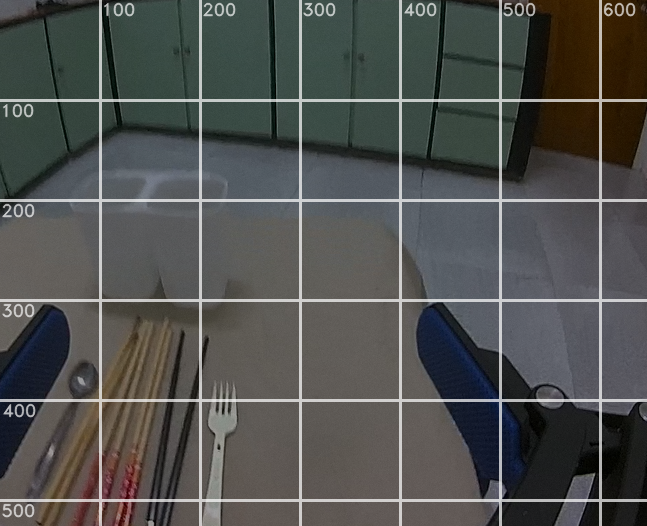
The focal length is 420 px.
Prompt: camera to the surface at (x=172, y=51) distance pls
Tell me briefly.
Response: Measured from the camera, the surface at (x=172, y=51) is 1.74m away.

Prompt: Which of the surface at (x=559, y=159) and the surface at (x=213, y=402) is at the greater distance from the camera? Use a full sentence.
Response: Comparing the surface at (x=213, y=402) and the surface at (x=559, y=159), the more distant object is the surface at (x=559, y=159).

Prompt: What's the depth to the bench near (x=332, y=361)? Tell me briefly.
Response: From the lens, the bench near (x=332, y=361) is about 0.39m away.

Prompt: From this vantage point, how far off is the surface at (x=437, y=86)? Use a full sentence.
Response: The z-distance from the camera to the surface at (x=437, y=86) is 1.61m.

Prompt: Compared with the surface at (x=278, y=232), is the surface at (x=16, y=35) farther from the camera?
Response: yes

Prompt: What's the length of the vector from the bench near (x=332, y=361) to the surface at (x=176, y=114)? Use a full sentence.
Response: The actual distance between the bench near (x=332, y=361) and the surface at (x=176, y=114) is close to 1.93m.

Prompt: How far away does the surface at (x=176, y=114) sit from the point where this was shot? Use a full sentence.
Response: The distance between the lens and the surface at (x=176, y=114) is 1.95m.

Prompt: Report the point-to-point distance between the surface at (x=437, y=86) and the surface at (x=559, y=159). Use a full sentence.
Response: The actual distance between the surface at (x=437, y=86) and the surface at (x=559, y=159) is close to 0.98m.

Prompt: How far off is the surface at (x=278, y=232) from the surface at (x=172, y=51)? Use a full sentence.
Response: The segment joining the surface at (x=172, y=51) and the surface at (x=278, y=232) has a length of 1.67m.

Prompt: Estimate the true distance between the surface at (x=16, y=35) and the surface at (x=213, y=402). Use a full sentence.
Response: The distance from the surface at (x=16, y=35) to the surface at (x=213, y=402) is 1.73m.

